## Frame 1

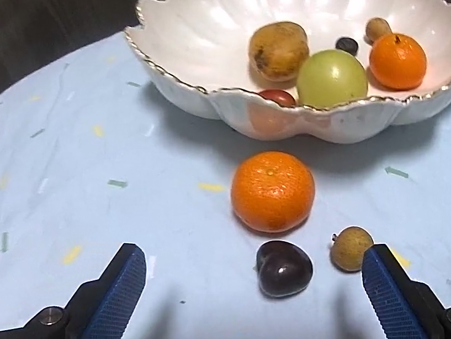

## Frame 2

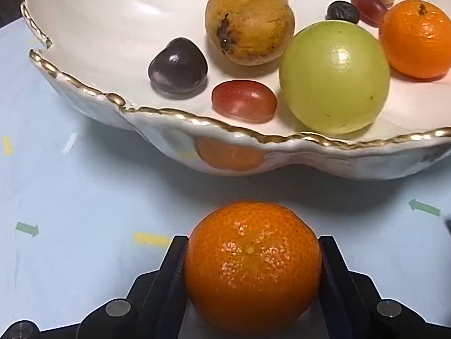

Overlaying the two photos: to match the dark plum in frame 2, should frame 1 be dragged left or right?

left

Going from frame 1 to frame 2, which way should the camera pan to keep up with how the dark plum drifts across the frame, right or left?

left

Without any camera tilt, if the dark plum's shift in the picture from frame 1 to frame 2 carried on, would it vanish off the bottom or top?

top

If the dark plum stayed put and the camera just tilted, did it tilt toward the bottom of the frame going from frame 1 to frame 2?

yes

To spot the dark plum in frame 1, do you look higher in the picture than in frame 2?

no

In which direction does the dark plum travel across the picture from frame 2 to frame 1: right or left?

right

